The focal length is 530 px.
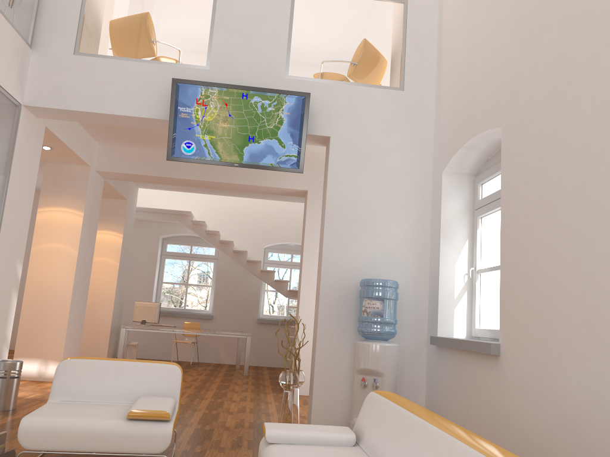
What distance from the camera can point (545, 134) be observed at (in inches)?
133

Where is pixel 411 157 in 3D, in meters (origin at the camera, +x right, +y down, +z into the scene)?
(1.13, -0.76, 5.64)

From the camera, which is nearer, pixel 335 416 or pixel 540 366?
pixel 540 366

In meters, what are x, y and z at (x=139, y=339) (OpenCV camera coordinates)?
(-3.52, 2.36, 11.20)

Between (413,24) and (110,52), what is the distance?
10.8 feet

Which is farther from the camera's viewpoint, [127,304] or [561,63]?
[127,304]

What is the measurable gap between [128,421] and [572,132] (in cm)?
323

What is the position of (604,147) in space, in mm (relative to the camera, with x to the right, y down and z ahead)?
(1572, -423, 2768)

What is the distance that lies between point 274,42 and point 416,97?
166cm

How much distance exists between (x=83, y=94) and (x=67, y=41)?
60 centimetres

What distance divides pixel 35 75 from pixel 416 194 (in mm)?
4122

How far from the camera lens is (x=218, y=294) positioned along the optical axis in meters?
11.5

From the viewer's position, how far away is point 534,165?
3483 millimetres

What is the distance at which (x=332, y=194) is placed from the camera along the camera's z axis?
18.0 ft

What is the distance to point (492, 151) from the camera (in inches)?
192

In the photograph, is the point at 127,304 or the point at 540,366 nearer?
the point at 540,366

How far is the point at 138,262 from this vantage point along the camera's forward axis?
11461mm

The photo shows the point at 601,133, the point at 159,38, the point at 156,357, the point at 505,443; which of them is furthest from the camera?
the point at 156,357

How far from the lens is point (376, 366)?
4.79 meters

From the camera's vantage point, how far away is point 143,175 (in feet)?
25.8

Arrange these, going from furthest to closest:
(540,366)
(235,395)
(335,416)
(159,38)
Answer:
(235,395), (159,38), (335,416), (540,366)

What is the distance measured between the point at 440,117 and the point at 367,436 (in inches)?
142

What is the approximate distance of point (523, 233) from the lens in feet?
11.6
